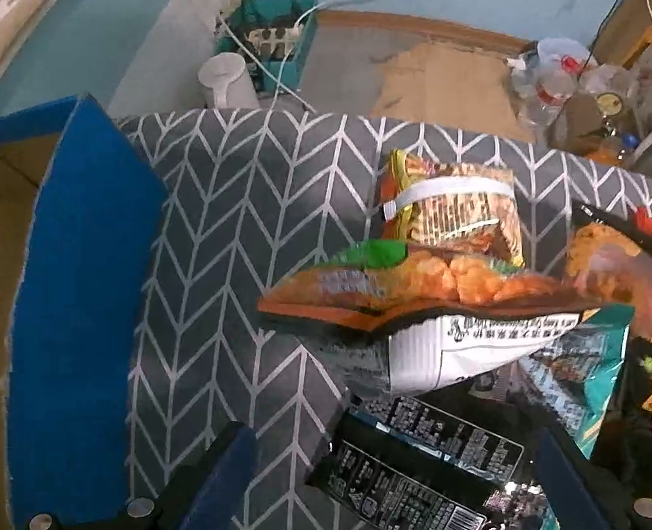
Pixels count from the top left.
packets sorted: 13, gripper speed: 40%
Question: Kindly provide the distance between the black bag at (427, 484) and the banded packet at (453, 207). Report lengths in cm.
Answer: approximately 13.0 cm

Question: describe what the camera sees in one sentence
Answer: A gripper hovers over a grey chevron-patterned cloth with several snack-style packets on the right and a blue open box on the left, with bottles and other clutter on the floor behind.

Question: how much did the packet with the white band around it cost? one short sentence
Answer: I can't tell its price from the photo.

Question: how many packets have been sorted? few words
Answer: 13 packets

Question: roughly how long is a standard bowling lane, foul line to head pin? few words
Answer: About 60 feet (18 m)

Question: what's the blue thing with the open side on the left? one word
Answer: Box

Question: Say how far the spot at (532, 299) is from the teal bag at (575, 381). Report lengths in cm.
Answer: approximately 9.0 cm

